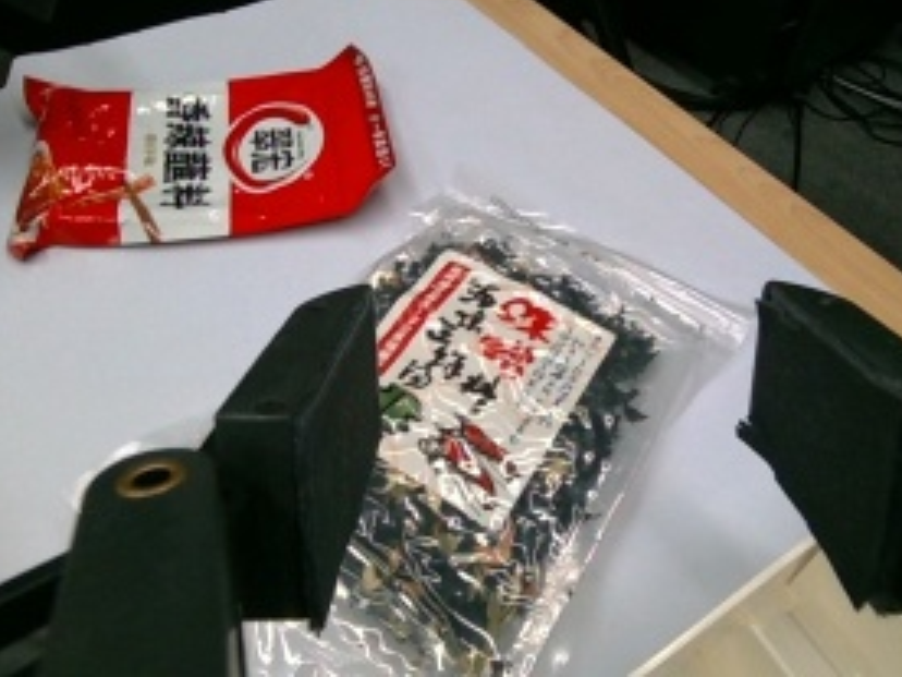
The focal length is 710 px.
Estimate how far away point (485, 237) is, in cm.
39.5
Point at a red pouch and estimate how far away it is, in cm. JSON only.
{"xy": [250, 155], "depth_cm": 44.8}
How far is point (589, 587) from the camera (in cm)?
29.4
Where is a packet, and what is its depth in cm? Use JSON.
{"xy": [547, 345], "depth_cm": 34.3}
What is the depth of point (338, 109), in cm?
46.9
